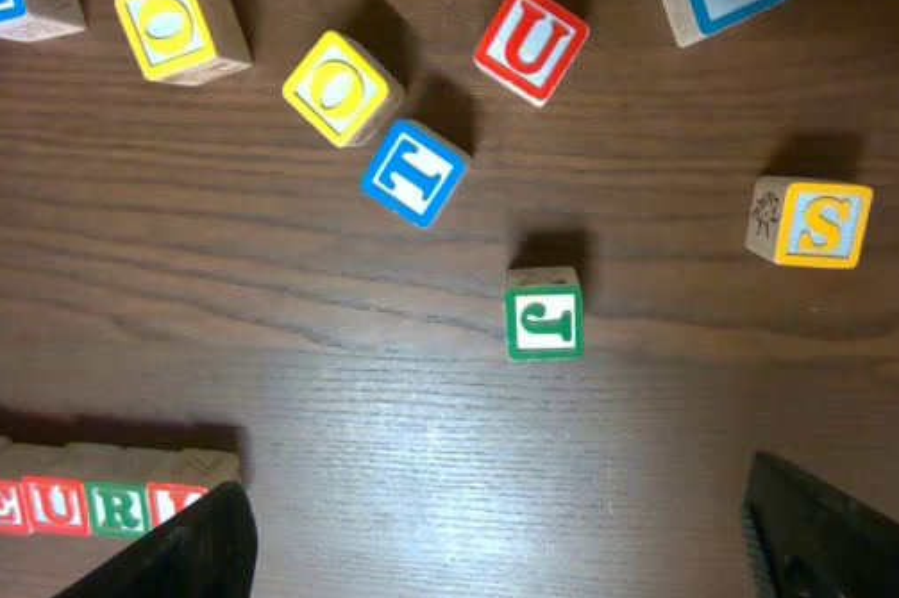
[request] If the image is covered over from the top downward, is the green-faced cube at (542, 295) hidden before the red-faced cube at (533, 38)?
[reply] No.
[request] Suppose the picture is drawn on a screen starting at its bottom row. Which shows up first, the green-faced cube at (542, 295) or the red-faced cube at (533, 38)?
[reply] The green-faced cube.
[request] If every pixel's y is replaced by the image height minus y, which side of the green-faced cube at (542, 295) does the yellow cube at (176, 16) land on, right or left?
[reply] Left.
[request] Suppose the frame gets spun around a half turn. Would the green-faced cube at (542, 295) then be to the left or right of the yellow cube at (176, 16)?
[reply] Left.
